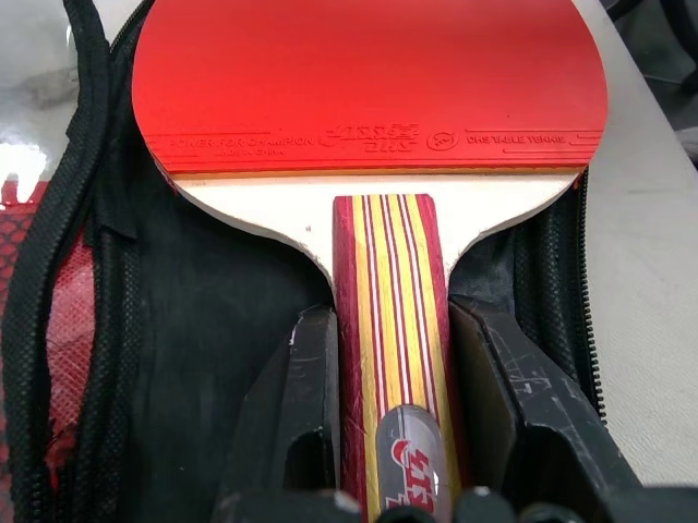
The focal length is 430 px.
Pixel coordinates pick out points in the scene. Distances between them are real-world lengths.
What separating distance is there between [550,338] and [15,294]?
127 millimetres

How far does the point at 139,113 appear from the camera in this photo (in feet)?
0.370

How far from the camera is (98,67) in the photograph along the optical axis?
13.7 centimetres

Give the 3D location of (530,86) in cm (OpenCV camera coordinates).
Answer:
(5.3, -5.2, 12.3)

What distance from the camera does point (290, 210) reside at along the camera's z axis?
105mm

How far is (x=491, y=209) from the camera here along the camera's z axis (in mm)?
108

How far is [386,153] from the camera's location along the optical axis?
112 mm

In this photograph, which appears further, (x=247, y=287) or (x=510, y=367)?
(x=247, y=287)

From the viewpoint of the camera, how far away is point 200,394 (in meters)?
0.098

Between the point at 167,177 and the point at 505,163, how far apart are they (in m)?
0.088

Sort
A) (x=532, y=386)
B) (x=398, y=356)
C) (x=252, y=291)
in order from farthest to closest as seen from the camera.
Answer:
(x=252, y=291) > (x=398, y=356) > (x=532, y=386)

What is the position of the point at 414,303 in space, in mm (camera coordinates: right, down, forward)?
(14, 8, 90)

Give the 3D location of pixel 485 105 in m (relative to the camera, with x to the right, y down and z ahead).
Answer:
(0.039, -0.045, 0.120)

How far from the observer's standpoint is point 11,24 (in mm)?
180

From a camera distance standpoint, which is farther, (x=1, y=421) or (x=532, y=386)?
(x=1, y=421)

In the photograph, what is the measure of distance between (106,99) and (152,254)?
0.056 metres

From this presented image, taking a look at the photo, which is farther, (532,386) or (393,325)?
(393,325)

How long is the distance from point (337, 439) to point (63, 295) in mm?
80

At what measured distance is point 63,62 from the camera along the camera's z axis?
6.60 inches

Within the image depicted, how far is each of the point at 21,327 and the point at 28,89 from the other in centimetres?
11.5

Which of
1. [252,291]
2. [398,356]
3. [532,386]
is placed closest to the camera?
[532,386]

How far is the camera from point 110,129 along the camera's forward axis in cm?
13.0
